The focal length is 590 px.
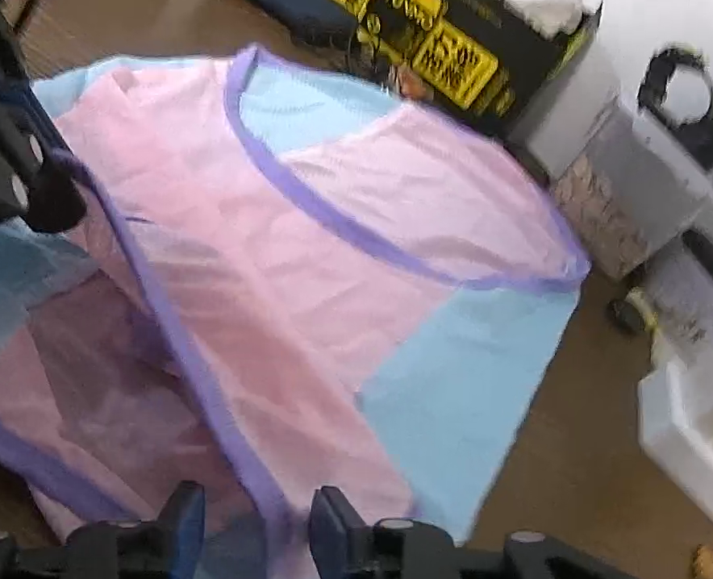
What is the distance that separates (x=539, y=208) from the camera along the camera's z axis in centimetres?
46.0

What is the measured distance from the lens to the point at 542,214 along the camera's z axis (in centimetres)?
45.7

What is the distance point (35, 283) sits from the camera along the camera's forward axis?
204 mm

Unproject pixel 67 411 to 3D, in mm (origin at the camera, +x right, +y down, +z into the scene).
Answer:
(-94, 39, 181)

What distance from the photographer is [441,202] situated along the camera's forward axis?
0.39 m

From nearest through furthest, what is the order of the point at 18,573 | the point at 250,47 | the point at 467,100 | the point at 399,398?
the point at 18,573 < the point at 399,398 < the point at 250,47 < the point at 467,100

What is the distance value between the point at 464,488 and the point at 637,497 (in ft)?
0.47

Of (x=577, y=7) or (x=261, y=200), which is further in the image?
(x=577, y=7)

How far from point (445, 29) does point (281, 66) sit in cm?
15.1

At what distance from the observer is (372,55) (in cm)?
49.4

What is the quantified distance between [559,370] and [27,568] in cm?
33.3

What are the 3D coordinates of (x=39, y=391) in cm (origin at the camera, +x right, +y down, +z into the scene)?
(-10.3, 3.2, 18.0)

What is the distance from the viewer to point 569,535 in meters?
0.28

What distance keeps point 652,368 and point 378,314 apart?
0.854 ft

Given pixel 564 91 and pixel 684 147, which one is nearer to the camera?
pixel 684 147

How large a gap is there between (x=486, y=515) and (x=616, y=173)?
0.30 metres

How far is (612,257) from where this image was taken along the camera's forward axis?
47.3 centimetres

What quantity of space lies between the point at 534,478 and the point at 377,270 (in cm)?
13.3

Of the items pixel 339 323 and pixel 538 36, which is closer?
pixel 339 323

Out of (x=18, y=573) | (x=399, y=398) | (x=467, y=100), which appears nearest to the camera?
(x=18, y=573)

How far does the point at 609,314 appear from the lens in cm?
43.8

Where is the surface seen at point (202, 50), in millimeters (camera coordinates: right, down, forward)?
(-98, -163, 381)

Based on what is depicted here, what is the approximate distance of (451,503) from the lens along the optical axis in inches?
9.90
